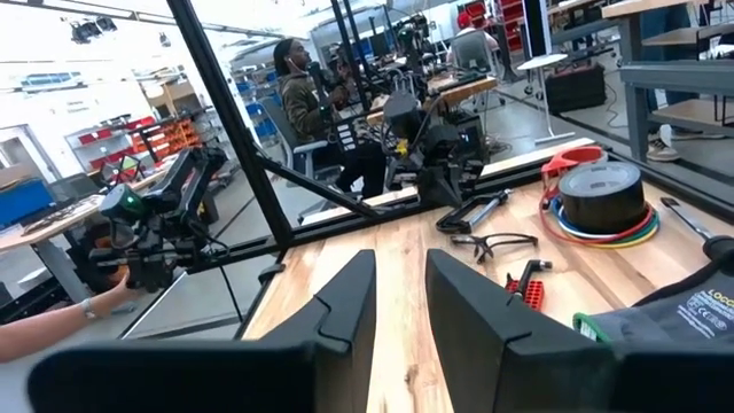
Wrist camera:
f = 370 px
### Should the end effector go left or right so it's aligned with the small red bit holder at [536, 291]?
Right

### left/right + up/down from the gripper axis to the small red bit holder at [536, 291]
Right 204 millimetres / down 212 millimetres

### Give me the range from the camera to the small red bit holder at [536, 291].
465 millimetres

